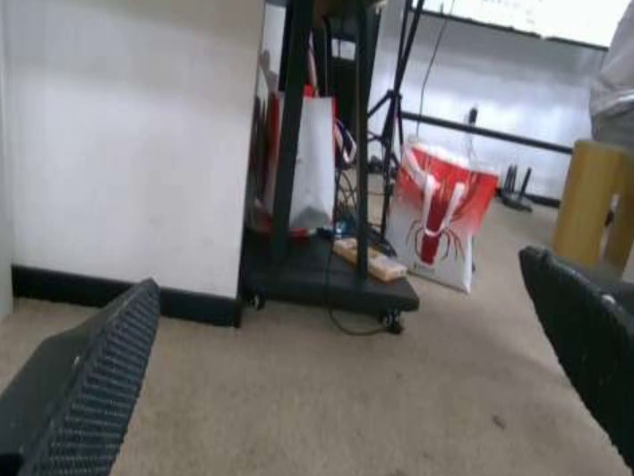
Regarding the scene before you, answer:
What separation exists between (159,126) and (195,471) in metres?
0.464

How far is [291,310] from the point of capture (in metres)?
1.023

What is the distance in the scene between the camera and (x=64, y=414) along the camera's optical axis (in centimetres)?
7.1

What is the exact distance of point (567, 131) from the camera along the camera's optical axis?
3.070 meters

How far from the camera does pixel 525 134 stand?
3.037m

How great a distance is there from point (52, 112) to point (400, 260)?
3.313ft

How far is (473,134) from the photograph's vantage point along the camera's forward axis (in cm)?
283.2

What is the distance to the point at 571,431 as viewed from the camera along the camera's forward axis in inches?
33.11

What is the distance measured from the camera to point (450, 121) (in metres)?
2.789

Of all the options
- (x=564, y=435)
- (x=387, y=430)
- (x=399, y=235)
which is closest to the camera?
(x=387, y=430)

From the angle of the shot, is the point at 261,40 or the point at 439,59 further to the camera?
the point at 439,59

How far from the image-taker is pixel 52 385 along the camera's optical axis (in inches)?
2.93

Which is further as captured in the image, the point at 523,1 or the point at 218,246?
the point at 523,1

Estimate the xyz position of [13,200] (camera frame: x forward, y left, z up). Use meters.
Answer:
(0.786, 0.566, 0.053)

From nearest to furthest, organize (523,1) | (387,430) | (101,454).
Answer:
1. (101,454)
2. (387,430)
3. (523,1)

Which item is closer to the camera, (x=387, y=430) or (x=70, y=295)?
(x=387, y=430)

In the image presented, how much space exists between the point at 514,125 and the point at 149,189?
280.1cm

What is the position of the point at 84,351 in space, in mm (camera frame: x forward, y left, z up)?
(82, 45, -17)

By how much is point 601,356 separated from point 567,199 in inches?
90.56

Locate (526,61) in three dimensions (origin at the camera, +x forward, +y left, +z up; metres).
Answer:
(2.916, -1.379, 0.869)

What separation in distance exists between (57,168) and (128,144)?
135 millimetres

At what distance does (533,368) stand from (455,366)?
0.696ft

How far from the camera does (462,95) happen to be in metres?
2.922
